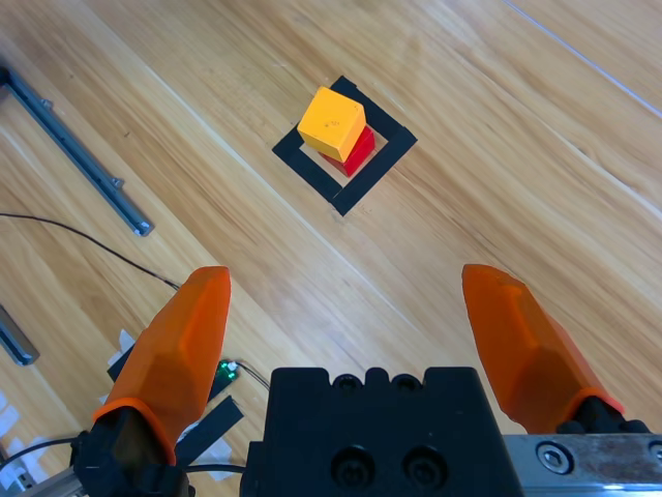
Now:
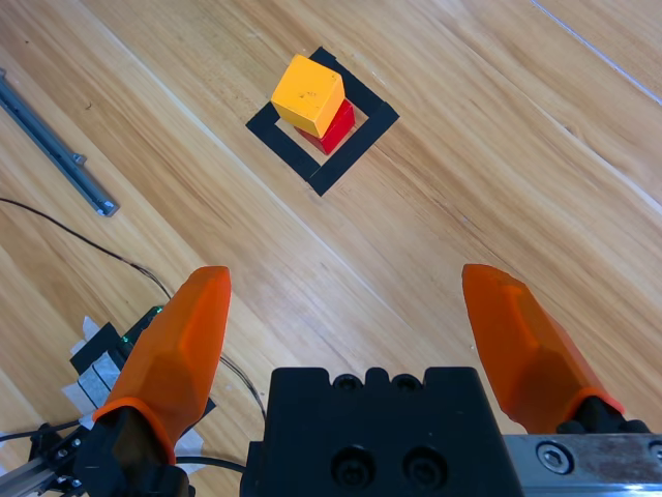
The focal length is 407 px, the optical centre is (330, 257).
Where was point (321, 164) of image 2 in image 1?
[343, 185]
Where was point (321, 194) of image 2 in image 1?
[343, 214]
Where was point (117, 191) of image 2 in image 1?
[152, 212]
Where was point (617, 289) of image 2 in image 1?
[632, 305]
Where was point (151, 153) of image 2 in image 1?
[184, 177]
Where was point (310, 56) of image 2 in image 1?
[333, 85]
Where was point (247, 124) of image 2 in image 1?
[273, 149]
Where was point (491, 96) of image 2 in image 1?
[506, 120]
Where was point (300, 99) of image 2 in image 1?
[325, 128]
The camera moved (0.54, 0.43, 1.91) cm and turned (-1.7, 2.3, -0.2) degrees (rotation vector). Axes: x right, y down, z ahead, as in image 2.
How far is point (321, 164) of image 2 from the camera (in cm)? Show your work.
Match in image 1: (343, 185)
Lens distortion: small
With the camera's turn undone = (343, 185) rotated by (1.7, -2.3, 0.2) degrees = (327, 173)
Parallax in y = 173 - 164 = 9 px, too small to triangulate
Estimated depth ≈ 37.2 cm
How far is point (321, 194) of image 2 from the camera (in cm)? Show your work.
Match in image 1: (343, 214)
Lens distortion: small
With the camera's turn undone = (343, 214) rotated by (1.7, -2.3, 0.2) degrees = (327, 202)
Parallax in y = 202 - 194 = 8 px, too small to triangulate
Estimated depth ≈ 37.1 cm
